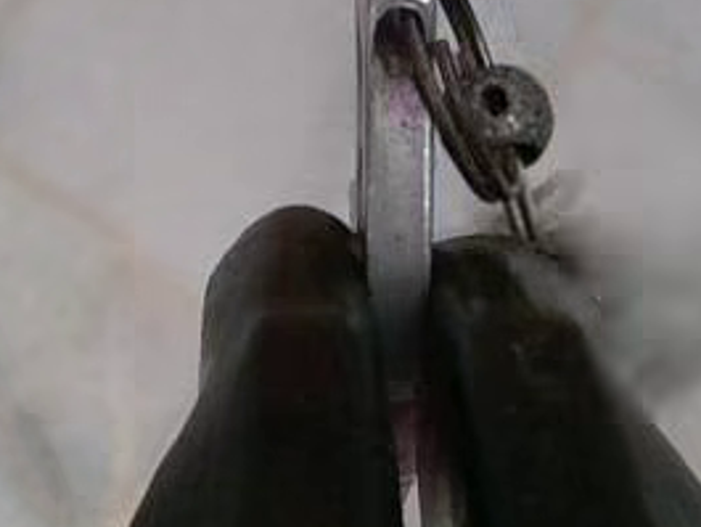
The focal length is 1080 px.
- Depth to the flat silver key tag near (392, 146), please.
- roughly 3.3 inches
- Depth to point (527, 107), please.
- roughly 3.7 inches
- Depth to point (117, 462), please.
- roughly 26.0 inches
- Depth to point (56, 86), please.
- roughly 26.6 inches
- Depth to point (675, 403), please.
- roughly 25.3 inches
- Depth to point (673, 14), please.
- roughly 25.8 inches
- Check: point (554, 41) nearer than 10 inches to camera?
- no
